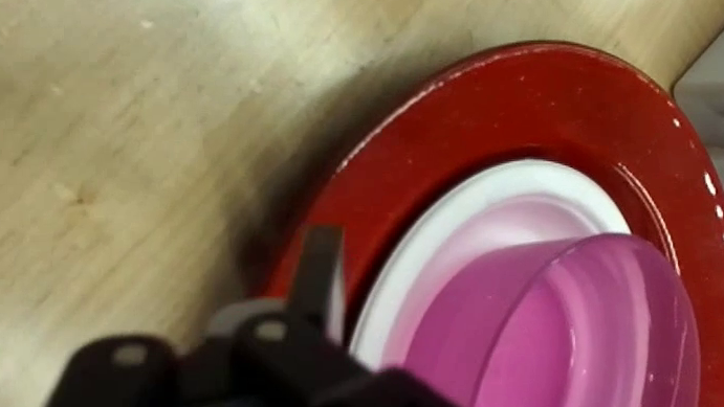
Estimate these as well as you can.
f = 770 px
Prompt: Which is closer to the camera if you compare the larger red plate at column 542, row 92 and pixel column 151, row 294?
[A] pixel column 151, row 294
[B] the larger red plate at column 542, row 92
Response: [A]

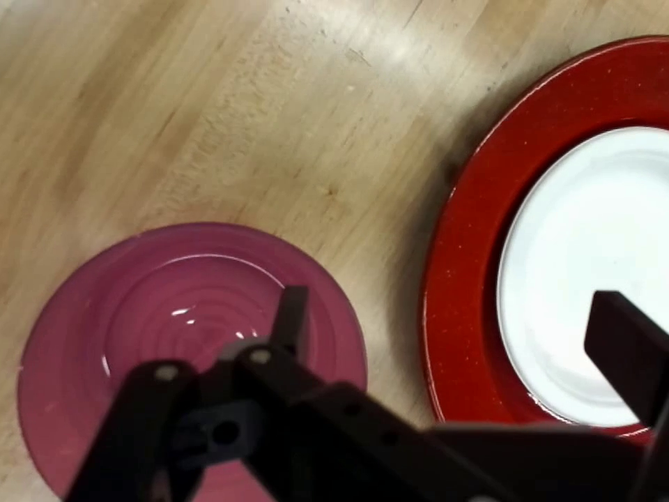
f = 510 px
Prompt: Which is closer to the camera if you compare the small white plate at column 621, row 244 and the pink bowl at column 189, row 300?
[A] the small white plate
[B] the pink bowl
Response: [B]

